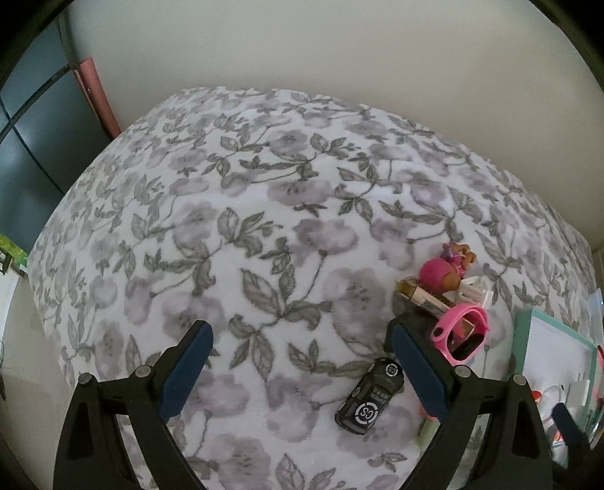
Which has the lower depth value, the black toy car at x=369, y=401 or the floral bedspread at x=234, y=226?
black toy car
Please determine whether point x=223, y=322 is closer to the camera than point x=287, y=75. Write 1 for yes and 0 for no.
1
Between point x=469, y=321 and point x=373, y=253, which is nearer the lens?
point x=469, y=321
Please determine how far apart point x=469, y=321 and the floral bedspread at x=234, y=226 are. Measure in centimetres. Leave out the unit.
25.6
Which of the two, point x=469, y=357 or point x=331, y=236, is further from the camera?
point x=331, y=236
